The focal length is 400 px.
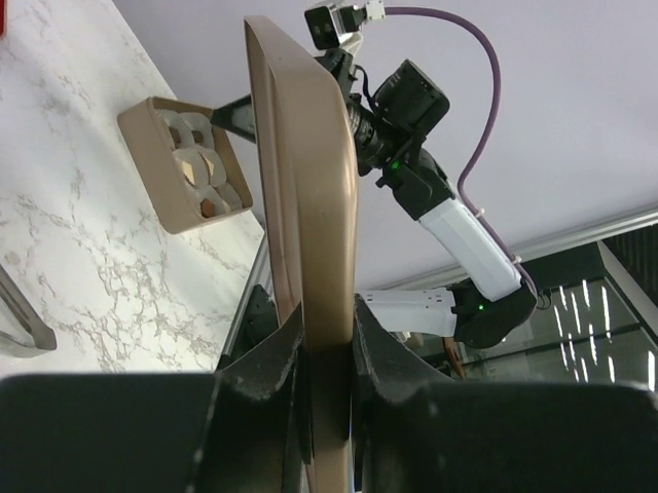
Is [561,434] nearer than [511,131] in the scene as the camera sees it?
Yes

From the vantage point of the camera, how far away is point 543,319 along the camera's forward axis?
397.5 cm

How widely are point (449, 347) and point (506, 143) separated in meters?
3.033

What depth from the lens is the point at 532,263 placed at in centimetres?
96.2

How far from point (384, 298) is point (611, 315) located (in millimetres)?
4063

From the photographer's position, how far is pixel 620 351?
3791 millimetres

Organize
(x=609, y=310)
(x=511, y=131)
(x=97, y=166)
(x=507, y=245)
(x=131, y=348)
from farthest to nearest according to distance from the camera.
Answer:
(x=609, y=310)
(x=507, y=245)
(x=511, y=131)
(x=97, y=166)
(x=131, y=348)

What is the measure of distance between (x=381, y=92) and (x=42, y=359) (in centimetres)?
41.8

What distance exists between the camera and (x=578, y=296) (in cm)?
381.4

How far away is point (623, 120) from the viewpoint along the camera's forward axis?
0.742 m

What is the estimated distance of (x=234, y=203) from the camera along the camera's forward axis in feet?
2.348

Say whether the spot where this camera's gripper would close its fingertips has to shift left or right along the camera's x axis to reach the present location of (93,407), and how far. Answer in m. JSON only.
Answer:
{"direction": "left", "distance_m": 0.018}

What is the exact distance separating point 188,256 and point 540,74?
2.188ft

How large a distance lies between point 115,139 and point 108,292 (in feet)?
0.704

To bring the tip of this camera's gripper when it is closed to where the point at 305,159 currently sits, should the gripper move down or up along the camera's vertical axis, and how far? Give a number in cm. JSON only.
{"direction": "up", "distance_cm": 3.5}

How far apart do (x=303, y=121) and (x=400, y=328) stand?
0.558 meters

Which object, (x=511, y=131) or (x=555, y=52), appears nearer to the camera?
(x=555, y=52)

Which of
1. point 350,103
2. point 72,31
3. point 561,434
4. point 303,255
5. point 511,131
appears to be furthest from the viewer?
point 511,131

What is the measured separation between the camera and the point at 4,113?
398 millimetres

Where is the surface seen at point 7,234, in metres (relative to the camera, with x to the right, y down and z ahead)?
(-0.299, -0.012, 0.364)

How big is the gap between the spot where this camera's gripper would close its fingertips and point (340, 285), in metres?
0.064

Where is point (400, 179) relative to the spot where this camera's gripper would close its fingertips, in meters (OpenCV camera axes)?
(0.076, -0.097, 0.310)

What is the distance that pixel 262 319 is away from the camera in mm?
675

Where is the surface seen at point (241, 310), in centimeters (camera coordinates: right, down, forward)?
(-15.7, 10.5, 67.7)

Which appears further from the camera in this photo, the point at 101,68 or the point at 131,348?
the point at 101,68

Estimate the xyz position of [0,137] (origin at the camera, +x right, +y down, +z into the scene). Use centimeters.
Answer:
(-32.5, -10.8, 38.8)

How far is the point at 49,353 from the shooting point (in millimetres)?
366
